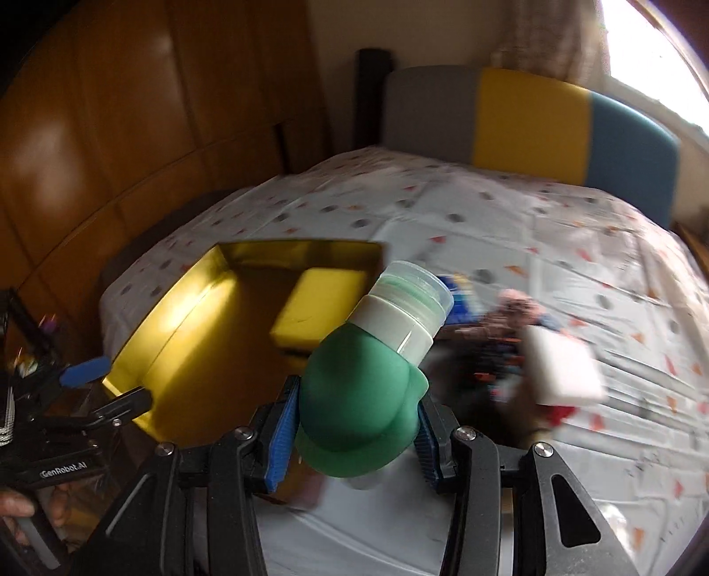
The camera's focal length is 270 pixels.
Of the two, the soft green squeeze bottle and the white sponge, which one is farther back?
The white sponge is the farther one.
Tell me if the soft green squeeze bottle would slide into a 2 cm opening without touching the sides. Answer yes or no.
No.
Tell me the distance between the white sponge seen at <562, 371> and the soft green squeeze bottle seen at <363, 387>. Use centimetres. A rough figure will do.
Straight line: 14 cm.
